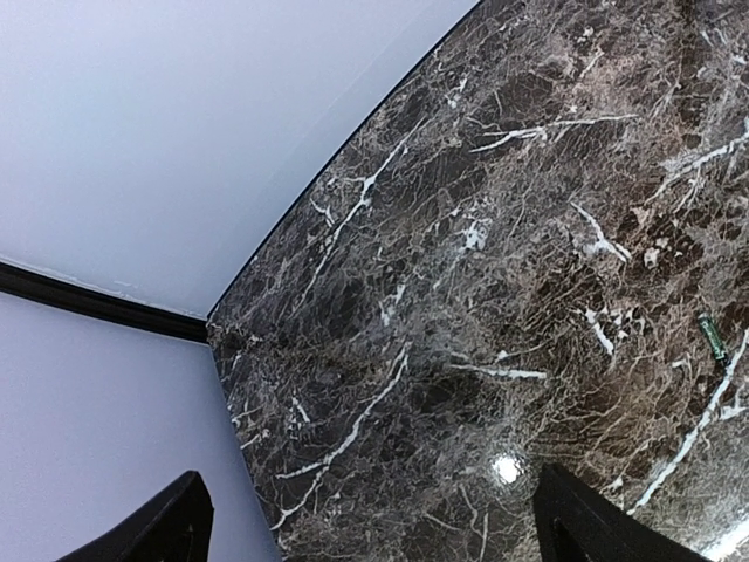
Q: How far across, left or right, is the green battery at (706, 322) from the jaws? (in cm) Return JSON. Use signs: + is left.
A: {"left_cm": -23.2}
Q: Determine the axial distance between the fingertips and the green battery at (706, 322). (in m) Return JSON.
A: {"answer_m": 0.116}
